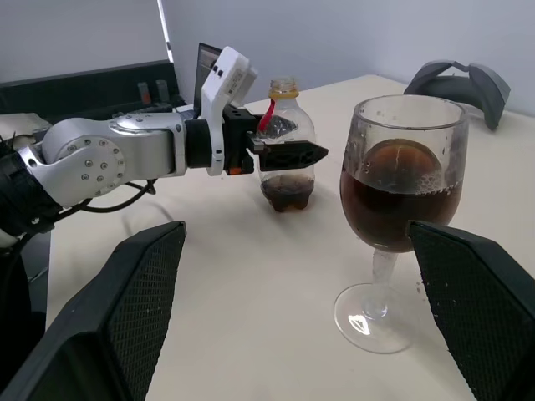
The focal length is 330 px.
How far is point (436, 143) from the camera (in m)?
0.158
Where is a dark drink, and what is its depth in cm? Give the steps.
Pixel: (287, 192)
Edge pixels: (262, 193), (311, 193)
Size in pixels = 311 − 262 = 49 px
Physical size ≈ 5.7 cm
Depth = focal length × physical size ÷ size in pixels = 330 × 5.7 ÷ 49 = 38.4 cm
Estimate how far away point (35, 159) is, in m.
0.246
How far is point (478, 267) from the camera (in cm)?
7.0
